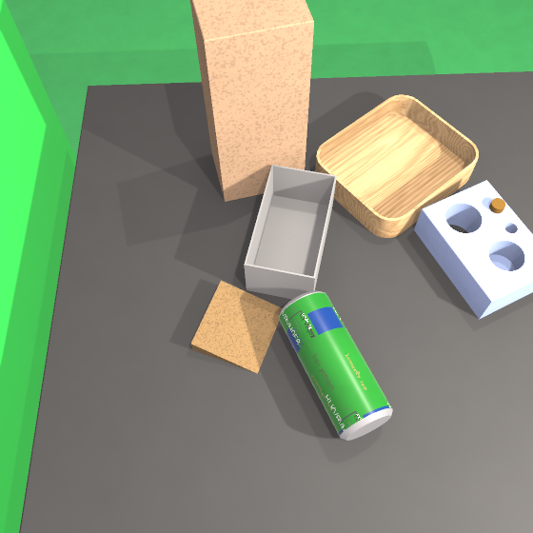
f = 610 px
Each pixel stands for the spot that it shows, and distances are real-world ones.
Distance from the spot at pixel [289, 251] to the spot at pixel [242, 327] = 10.4 centimetres
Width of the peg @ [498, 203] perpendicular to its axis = 1.4 centimetres
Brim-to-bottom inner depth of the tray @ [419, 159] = 3.1 centimetres
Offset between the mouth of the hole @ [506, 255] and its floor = 2.9 centimetres
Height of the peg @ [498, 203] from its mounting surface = 0.8 centimetres
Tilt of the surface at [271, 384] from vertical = 90°
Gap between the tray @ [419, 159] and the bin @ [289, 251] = 0.8 centimetres
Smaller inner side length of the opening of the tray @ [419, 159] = 12.4 centimetres
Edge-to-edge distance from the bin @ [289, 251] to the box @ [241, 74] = 0.4 centimetres
